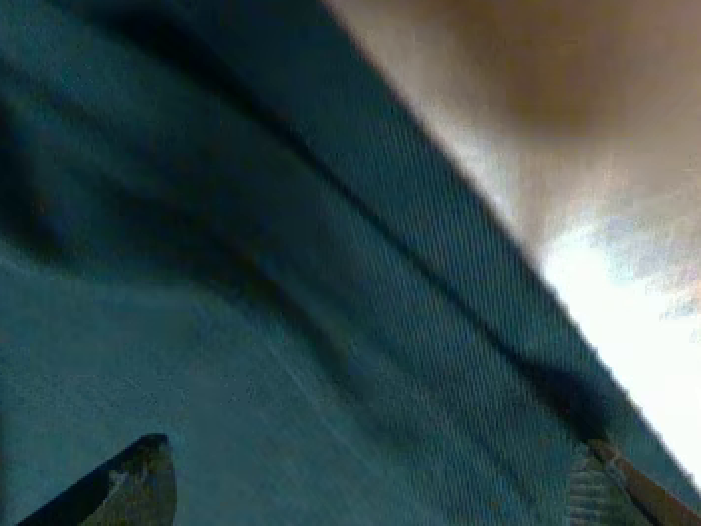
Which way to the T-shirt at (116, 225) from the tool tip, left or right? -> left
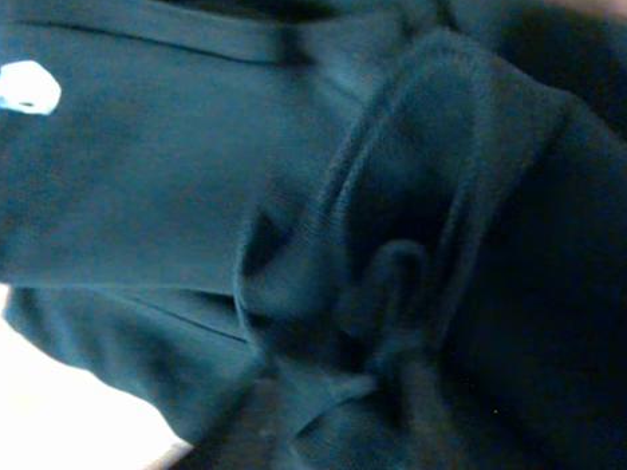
Which way to the small white label from the tool tip, left or right? -> left
